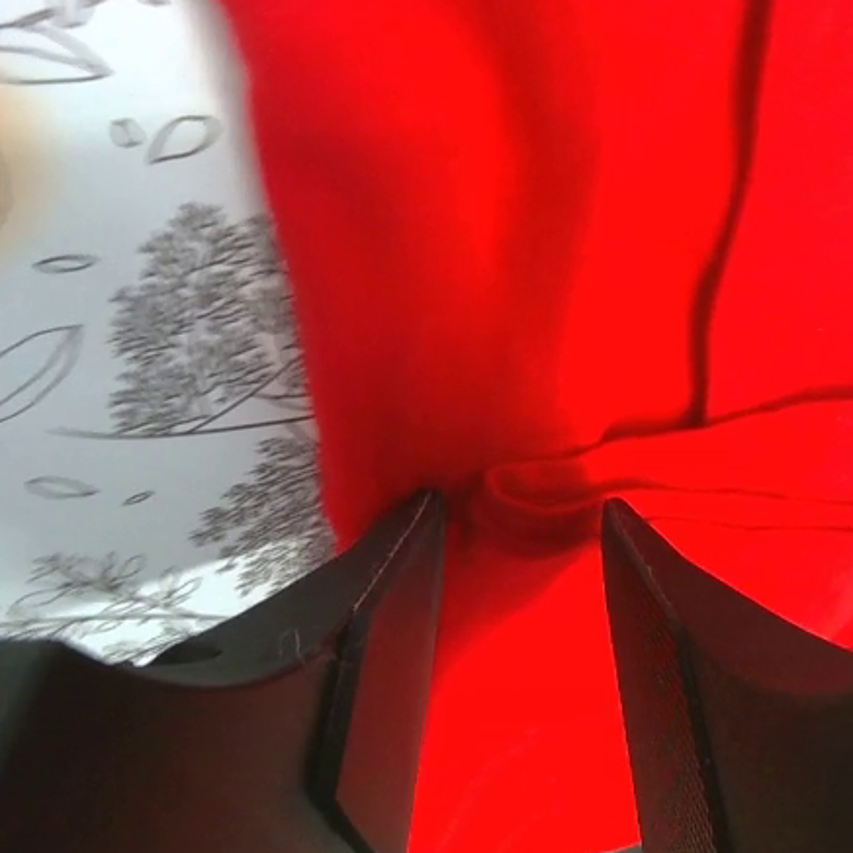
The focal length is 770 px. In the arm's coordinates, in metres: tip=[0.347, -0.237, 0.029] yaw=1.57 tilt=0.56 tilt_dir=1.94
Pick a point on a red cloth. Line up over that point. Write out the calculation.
Red cloth: pixel (697, 196)
Where the gripper would land: (513, 503)
Offset right in the picture ≈ 0.038 m
Offset up in the picture ≈ 0.055 m
Picture right, in the arm's axes = (cos(yaw), sin(yaw)) = (cos(1.57), sin(1.57)) = (0.001, 1.000)
Picture up, in the arm's axes = (-sin(yaw), cos(yaw)) = (-1.000, 0.001)
Move = offset right × picture right + offset up × picture up = 0.038 × (0.001, 1.000) + 0.055 × (-1.000, 0.001) = (-0.055, 0.038) m
Target = tip + move = (0.347, -0.237) + (-0.055, 0.038) = (0.292, -0.199) m
Length of the move = √((-0.055)² + 0.038²) = 0.067 m
Lined up to begin with (within 0.02 m)? 0.067 ≥ 0.02, so no
